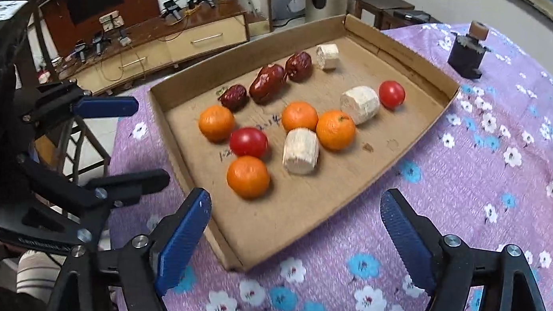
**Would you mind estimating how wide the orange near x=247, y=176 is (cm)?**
Roughly 3.3 centimeters.

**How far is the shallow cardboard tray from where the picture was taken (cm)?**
Roughly 17.2 centimeters.

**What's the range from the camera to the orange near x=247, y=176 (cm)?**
Roughly 17.7 centimeters.

